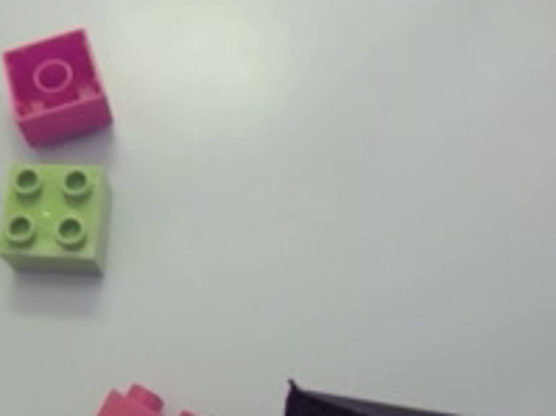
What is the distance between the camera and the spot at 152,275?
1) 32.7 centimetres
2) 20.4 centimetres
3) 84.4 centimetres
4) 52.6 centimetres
2)
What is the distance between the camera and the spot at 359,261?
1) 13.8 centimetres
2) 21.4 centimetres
2)
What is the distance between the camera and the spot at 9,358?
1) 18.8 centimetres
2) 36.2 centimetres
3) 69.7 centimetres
1)
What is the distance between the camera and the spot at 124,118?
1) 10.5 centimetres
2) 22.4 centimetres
2)
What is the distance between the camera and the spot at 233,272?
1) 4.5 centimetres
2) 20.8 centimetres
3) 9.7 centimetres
2)
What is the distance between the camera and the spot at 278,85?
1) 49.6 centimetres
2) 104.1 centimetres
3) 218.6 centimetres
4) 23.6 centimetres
4)
